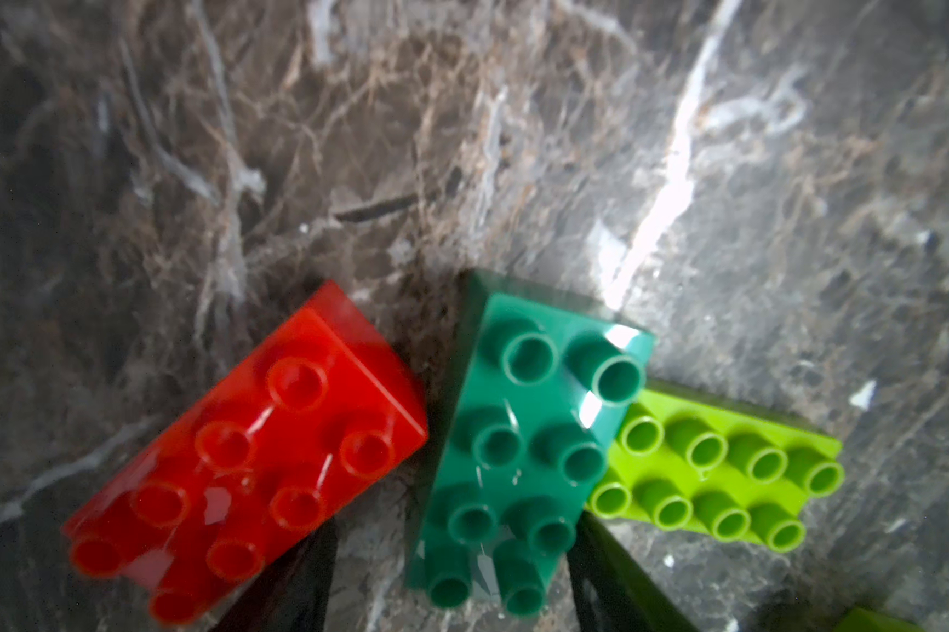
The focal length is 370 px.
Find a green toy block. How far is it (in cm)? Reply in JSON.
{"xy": [714, 469], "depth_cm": 8.7}
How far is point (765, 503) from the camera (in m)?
0.091
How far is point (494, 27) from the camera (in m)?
0.066
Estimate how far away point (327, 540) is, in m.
0.085
